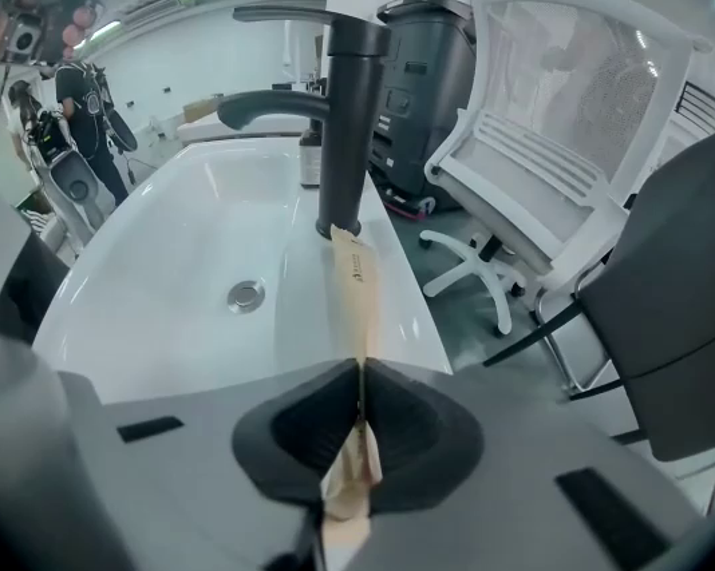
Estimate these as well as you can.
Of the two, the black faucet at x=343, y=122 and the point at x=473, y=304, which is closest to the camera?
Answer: the black faucet at x=343, y=122
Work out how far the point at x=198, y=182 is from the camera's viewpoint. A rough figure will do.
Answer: 30 cm
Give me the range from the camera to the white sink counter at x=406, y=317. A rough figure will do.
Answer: 15 cm
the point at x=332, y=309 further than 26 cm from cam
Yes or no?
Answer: no
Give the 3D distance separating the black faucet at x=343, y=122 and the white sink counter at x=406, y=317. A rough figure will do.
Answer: 15 cm
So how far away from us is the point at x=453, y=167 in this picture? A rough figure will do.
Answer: 44 cm
